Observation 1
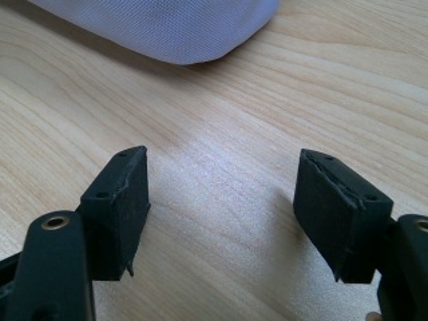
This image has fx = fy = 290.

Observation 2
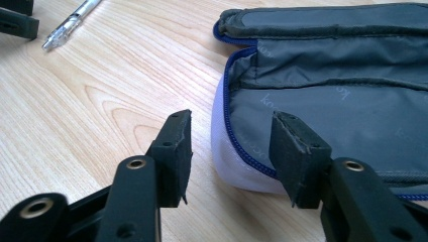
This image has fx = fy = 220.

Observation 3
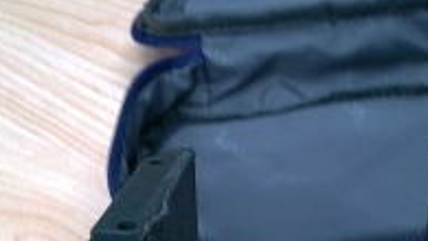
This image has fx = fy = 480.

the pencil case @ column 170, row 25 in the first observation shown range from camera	4 in
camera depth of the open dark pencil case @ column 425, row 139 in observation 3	8 in
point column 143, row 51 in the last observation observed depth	11 in
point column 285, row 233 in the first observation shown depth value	4 in
